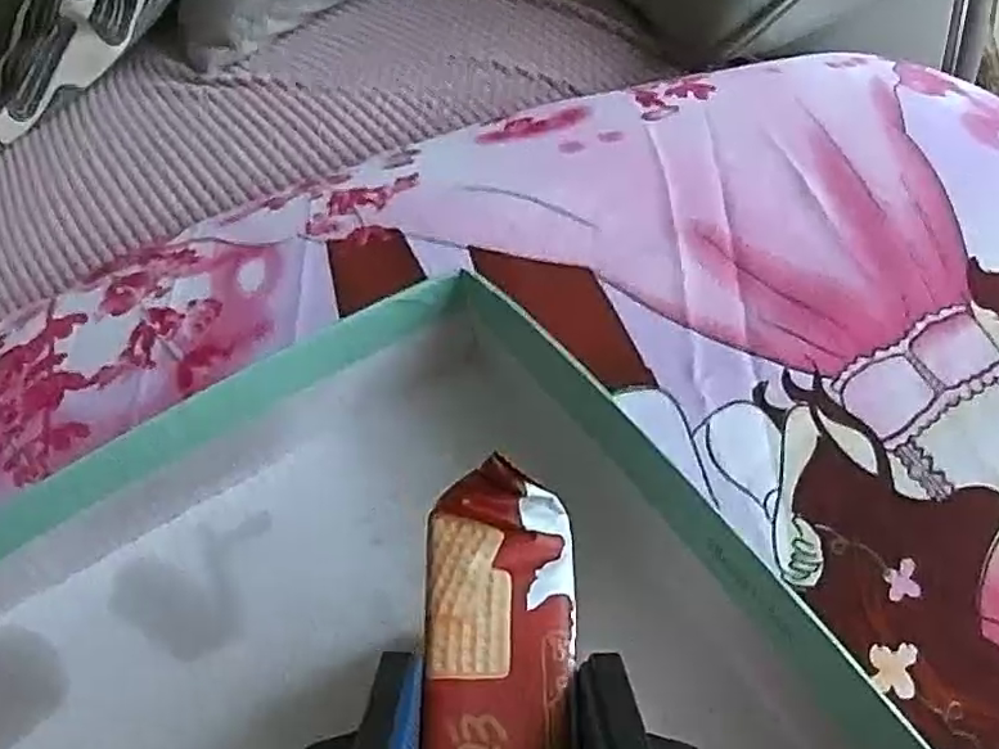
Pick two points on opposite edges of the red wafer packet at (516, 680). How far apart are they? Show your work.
Physical size ≈ 2.1 cm
Opposite edges: (424, 687), (569, 676)
Apparent size = √((569 − 424)² + (687 − 676)²) = 145 px
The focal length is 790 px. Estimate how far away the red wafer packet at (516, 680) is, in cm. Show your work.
Distance = focal length × physical size / apparent size = 790 × 2.1 / 145 = 11.4 cm
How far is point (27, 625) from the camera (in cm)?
19.4
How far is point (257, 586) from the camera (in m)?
0.192
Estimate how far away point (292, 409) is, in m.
0.209
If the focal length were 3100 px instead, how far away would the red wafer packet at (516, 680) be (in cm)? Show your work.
Distance = focal length × physical size / apparent size = 3100 × 2.1 / 145 = 44.9 cm
